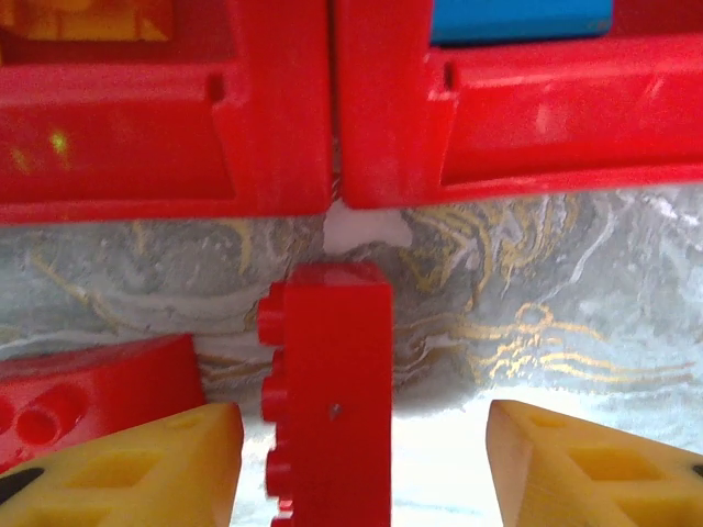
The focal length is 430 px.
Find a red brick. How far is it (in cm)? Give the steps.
Location: (335, 384)
Opposite edges: (263, 395), (391, 395)
Apparent size = 391 - 263 = 128 px
Physical size ≈ 2.4 cm
Distance from the camera = focal length × physical size / apparent size = 430 × 2.4 / 128 = 8.1 cm
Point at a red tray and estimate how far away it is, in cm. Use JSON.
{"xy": [166, 144], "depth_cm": 5.9}
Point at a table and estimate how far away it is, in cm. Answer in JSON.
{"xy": [527, 298], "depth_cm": 11.0}
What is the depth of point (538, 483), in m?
0.068
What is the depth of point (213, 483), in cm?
7.7
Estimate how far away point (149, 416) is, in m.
0.094
